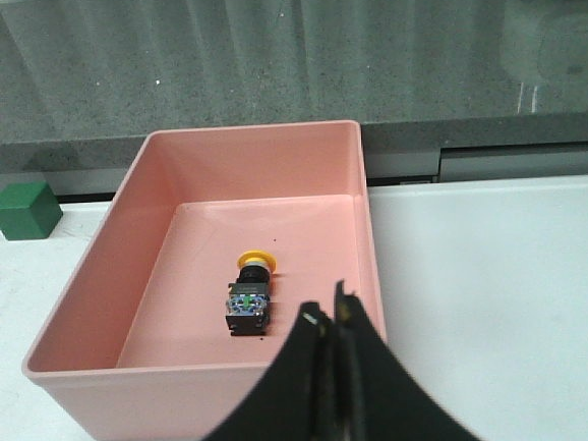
Q: From what the wrist cam shows, up or down to be dead-on the pink bin at (134, 350)?
A: down
